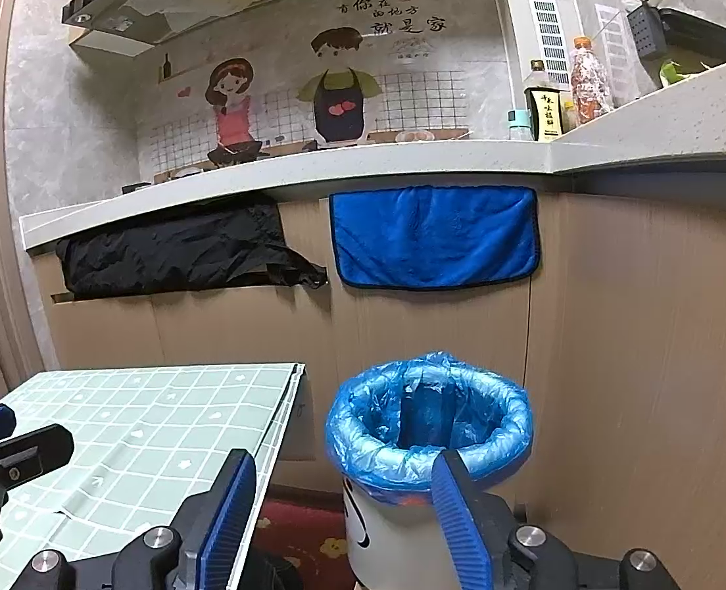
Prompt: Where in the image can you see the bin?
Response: (427, 414)

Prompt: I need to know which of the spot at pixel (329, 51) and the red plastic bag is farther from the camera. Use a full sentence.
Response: There isn't a red plastic bag in this view.

